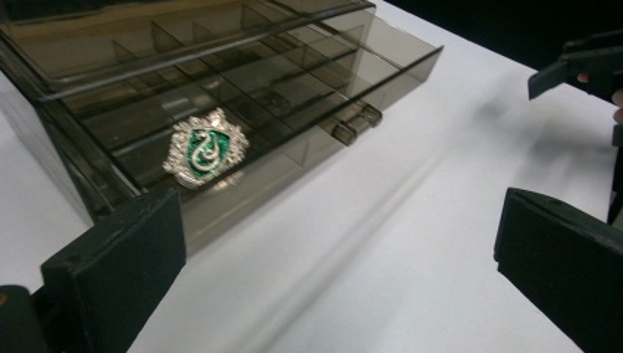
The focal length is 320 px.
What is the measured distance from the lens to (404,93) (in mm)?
229

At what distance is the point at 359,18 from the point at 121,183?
209 millimetres

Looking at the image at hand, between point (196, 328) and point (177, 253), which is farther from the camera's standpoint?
point (196, 328)

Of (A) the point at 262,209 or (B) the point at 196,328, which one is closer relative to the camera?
(B) the point at 196,328

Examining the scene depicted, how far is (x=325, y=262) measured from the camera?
0.21 meters

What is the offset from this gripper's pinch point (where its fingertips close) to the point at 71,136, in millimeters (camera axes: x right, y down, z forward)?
(-99, -23, 4)

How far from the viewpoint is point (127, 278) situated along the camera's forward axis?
63mm

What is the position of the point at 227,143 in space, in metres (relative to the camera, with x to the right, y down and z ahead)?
(-0.039, -0.015, 0.147)

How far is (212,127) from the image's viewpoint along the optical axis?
0.15 m

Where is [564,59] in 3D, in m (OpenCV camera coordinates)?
(0.253, -0.117, 0.315)

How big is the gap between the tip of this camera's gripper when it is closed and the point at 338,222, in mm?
124

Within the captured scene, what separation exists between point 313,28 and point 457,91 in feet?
0.88

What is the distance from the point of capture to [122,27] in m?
0.24

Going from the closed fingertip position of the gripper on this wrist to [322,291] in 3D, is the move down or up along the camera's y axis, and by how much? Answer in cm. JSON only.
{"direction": "down", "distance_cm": 6.4}

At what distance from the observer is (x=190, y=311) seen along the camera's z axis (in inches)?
6.90

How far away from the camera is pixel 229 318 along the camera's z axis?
176 millimetres

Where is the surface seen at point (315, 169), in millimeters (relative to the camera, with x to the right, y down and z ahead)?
(3, -6, 267)

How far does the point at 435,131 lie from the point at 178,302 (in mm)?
287

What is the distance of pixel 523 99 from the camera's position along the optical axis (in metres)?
0.43

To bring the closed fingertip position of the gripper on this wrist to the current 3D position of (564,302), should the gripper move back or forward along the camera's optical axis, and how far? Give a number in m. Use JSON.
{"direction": "back", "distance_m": 0.044}

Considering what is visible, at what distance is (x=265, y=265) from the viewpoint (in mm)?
201

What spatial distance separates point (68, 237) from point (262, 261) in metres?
0.12

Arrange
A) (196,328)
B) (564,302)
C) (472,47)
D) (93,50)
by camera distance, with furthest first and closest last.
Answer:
(472,47), (93,50), (196,328), (564,302)

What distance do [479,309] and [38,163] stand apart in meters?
0.32

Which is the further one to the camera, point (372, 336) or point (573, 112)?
point (573, 112)

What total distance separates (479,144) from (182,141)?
1.002ft

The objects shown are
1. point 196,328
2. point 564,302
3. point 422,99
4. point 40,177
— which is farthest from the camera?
point 422,99
